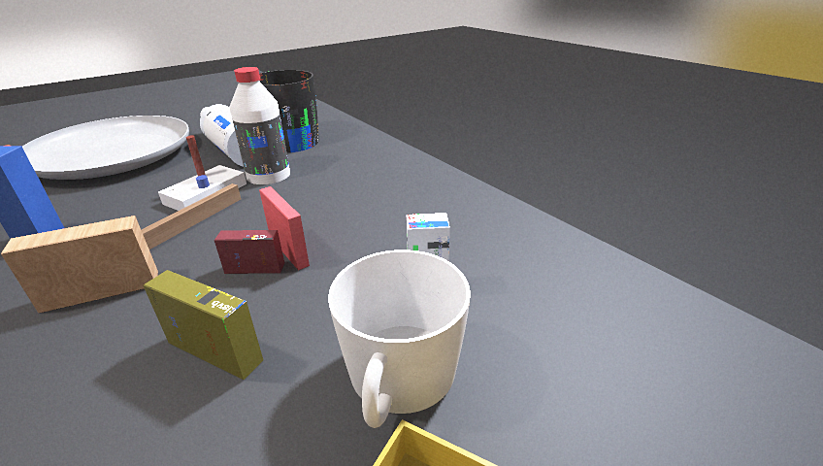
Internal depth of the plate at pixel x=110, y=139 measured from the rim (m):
0.025
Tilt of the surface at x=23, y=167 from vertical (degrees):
0
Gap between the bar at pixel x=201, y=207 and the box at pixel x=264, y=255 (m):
0.103
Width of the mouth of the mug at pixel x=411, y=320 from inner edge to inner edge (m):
0.093
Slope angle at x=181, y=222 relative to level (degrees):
90
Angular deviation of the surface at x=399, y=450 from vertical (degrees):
0
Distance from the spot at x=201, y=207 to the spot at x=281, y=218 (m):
0.164
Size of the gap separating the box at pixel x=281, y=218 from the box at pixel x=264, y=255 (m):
0.006
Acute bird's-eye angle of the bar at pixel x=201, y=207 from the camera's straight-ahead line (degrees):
30
